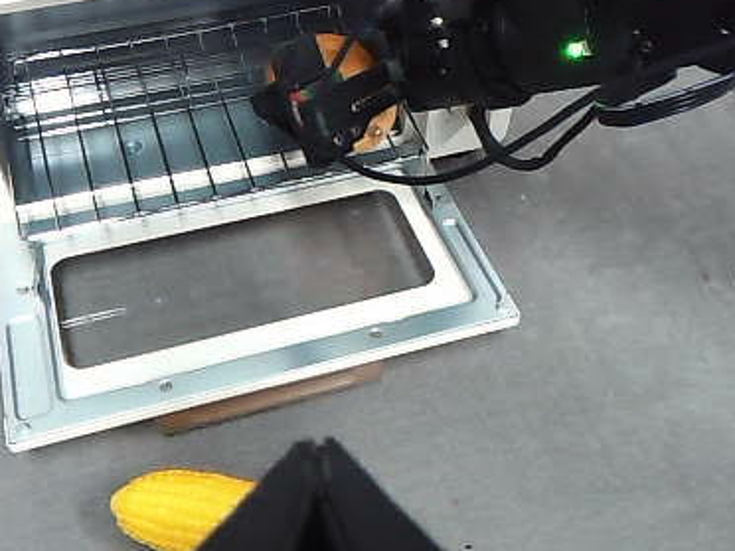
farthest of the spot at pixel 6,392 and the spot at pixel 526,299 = the spot at pixel 526,299
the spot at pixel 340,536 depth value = 98 millimeters
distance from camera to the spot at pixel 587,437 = 521 millimeters
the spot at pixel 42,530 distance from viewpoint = 470 millimeters
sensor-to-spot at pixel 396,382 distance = 538 millimeters
